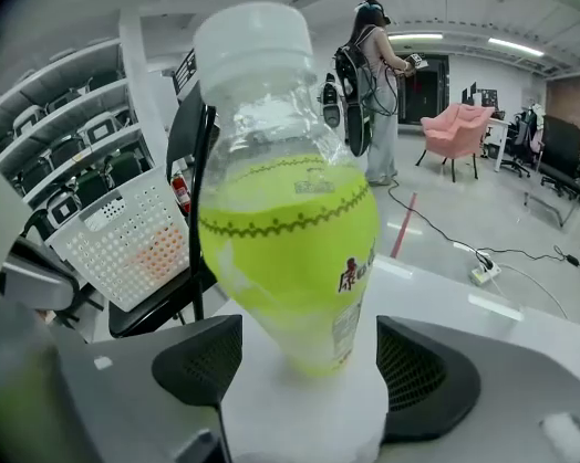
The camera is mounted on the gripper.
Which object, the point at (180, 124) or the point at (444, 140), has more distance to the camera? the point at (444, 140)
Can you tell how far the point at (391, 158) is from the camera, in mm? 1228 mm
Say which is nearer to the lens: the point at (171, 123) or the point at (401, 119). the point at (171, 123)
